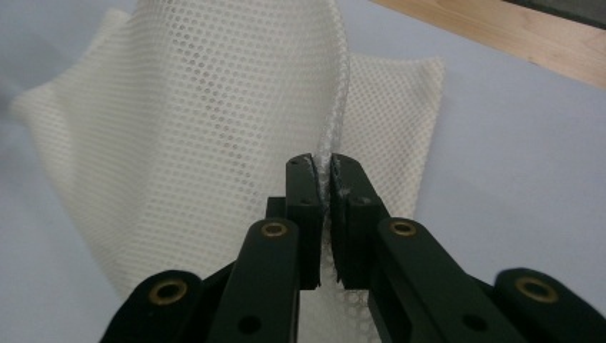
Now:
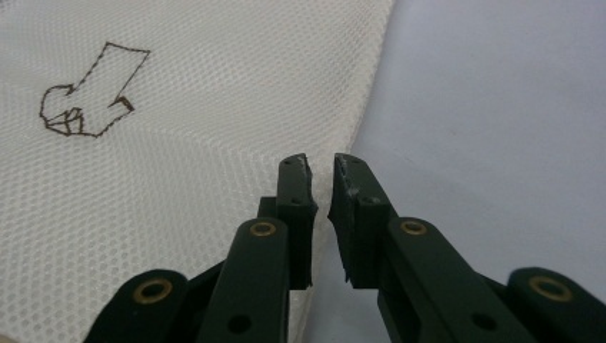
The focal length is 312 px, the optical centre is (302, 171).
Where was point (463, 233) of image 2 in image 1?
out of view
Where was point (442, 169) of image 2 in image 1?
out of view
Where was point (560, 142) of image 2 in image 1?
out of view
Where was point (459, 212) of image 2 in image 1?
out of view
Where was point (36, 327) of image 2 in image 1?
out of view
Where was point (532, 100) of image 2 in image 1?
hidden
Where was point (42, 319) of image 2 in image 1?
out of view
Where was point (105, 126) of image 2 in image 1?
hidden
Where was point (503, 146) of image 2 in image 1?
out of view
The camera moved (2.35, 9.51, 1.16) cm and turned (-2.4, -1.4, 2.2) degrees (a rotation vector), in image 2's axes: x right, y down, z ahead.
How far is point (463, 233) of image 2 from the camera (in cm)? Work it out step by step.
In image 1: out of view, so can't triangulate
Depth ≈ 12.3 cm
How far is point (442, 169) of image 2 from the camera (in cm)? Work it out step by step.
In image 1: out of view, so can't triangulate
Depth ≈ 13.4 cm
